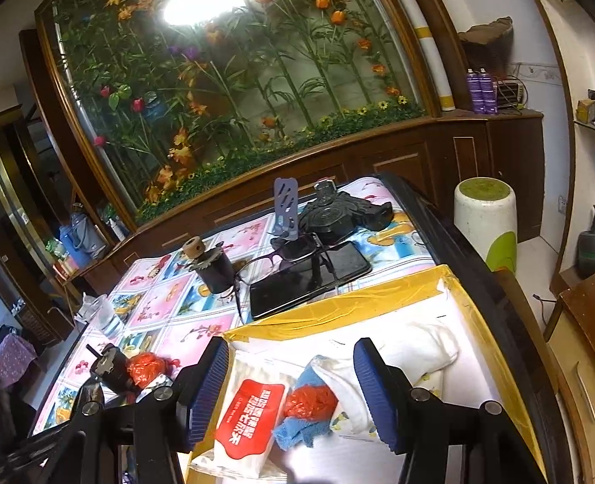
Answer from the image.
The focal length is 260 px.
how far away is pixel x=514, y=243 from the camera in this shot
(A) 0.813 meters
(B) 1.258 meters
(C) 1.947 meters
(A)
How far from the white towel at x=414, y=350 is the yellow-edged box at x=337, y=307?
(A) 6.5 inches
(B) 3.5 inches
(B)
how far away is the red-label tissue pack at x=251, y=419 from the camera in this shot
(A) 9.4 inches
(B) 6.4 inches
(B)
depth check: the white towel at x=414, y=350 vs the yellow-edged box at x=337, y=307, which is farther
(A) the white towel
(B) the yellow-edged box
(B)
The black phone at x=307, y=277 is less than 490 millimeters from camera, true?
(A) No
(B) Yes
(B)
